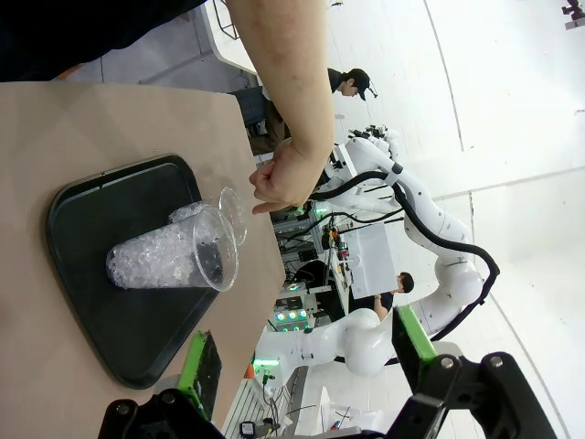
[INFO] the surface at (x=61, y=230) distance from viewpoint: 29 cm
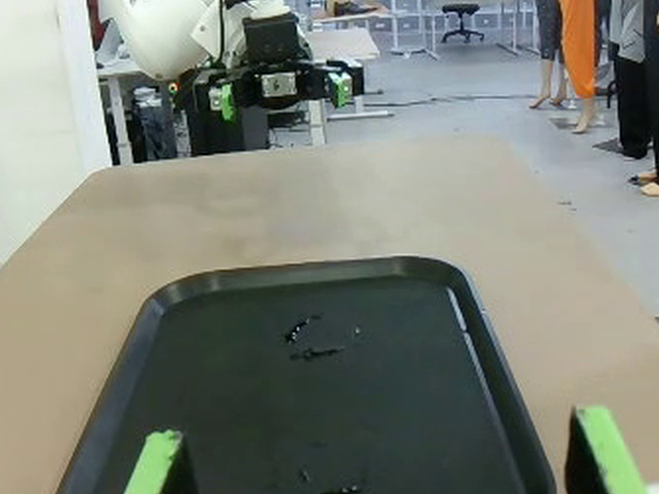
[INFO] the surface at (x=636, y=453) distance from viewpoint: 34 cm
